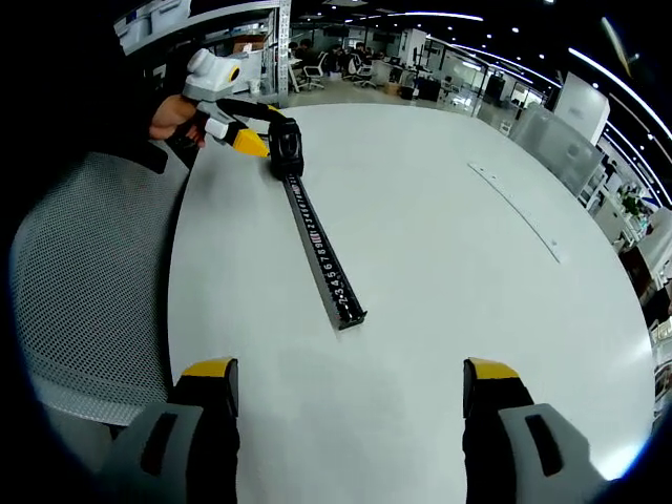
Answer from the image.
please estimate depth for the spot at [218, 226]
I need it in millimeters.
Answer: 259 millimetres
Let me know the depth of the spot at [524, 343]. I need it in millimeters.
Answer: 188 millimetres
Please give distance of the spot at [524, 343] from the spot at [436, 269]. I need it in millimeters.
Answer: 152 millimetres
